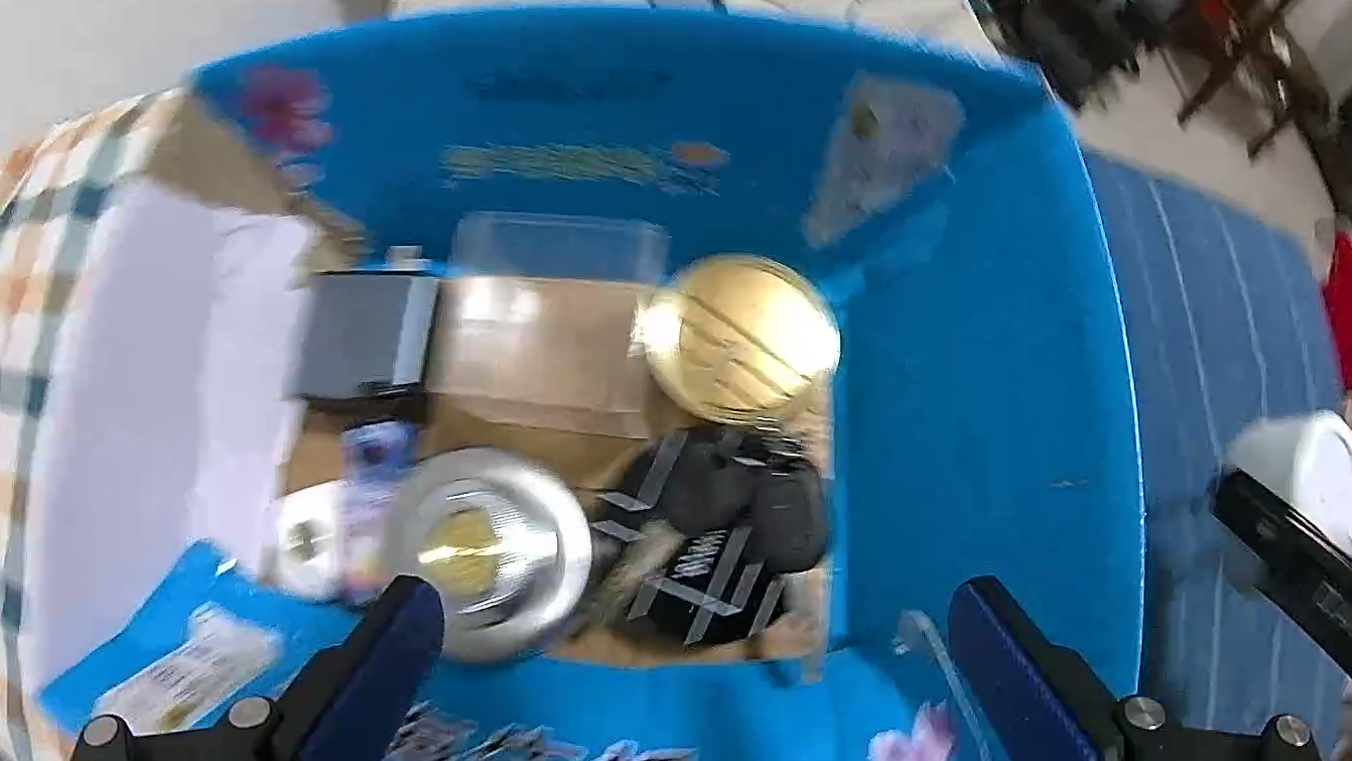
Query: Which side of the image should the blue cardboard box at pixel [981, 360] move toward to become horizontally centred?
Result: Left
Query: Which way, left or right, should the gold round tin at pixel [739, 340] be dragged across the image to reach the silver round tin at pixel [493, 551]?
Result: Left
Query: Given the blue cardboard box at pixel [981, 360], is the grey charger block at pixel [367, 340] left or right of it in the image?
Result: Left
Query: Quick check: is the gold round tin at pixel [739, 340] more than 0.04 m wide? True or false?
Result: True
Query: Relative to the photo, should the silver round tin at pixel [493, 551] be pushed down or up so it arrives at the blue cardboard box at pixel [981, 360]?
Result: Up
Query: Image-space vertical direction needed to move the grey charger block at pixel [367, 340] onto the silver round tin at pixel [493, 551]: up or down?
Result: Down
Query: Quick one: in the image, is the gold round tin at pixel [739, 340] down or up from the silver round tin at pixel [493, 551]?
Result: Up
